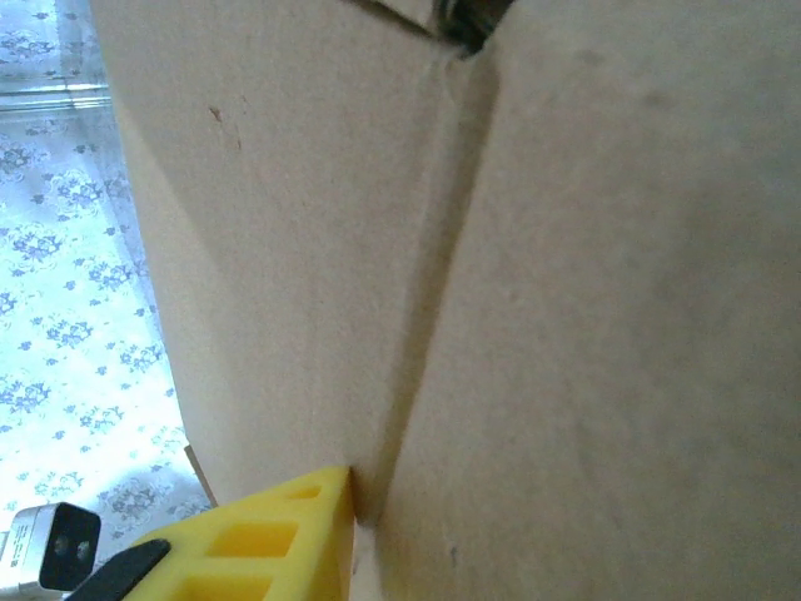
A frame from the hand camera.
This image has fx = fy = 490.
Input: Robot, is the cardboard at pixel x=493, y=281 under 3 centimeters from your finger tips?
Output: No.
